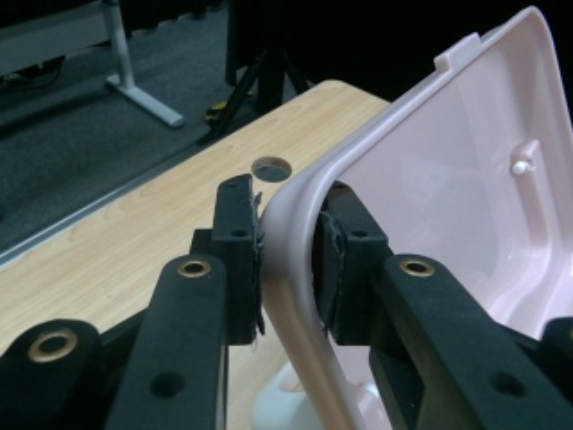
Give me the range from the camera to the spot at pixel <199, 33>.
Roughly 220.9 cm from the viewpoint.
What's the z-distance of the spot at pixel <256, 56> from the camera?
Roughly 145.9 cm from the viewpoint.
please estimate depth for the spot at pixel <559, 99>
That's 27.9 cm.
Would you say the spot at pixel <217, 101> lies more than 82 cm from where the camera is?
Yes.
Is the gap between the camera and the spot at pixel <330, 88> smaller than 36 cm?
No.
